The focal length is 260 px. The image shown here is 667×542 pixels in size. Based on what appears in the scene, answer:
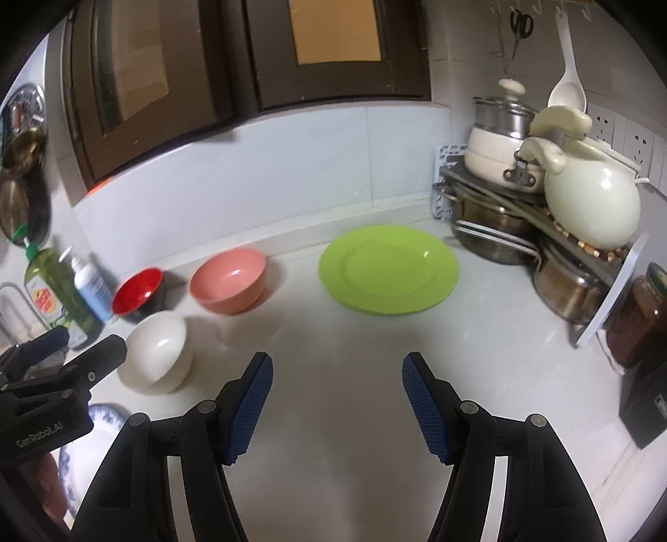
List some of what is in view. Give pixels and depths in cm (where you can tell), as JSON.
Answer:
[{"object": "brown jar", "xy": [642, 317]}, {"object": "pink bowl", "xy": [229, 286], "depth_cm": 39.8}, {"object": "cream kettle", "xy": [588, 196]}, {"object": "green plate", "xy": [388, 269], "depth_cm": 40.3}]

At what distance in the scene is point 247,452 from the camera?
21.3cm

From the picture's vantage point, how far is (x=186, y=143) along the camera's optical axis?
1.021ft

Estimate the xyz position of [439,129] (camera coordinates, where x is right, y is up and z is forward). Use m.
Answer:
(0.201, 0.308, 0.407)

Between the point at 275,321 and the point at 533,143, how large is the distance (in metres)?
0.404

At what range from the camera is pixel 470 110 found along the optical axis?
38.5 cm

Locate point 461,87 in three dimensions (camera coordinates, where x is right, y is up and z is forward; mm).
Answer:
(245, 392, 348)

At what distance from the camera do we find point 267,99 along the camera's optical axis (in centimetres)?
35.3

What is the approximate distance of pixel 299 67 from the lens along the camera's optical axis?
1.078 ft

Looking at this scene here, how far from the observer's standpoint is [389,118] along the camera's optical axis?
14.79 inches

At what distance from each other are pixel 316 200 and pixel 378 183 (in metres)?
0.123

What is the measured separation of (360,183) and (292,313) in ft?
0.869

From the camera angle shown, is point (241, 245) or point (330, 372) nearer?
point (330, 372)

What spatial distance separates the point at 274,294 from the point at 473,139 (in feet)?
1.391

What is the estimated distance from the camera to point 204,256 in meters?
0.428

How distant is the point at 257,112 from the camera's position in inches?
14.35

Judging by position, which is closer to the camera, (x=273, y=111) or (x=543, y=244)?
(x=543, y=244)
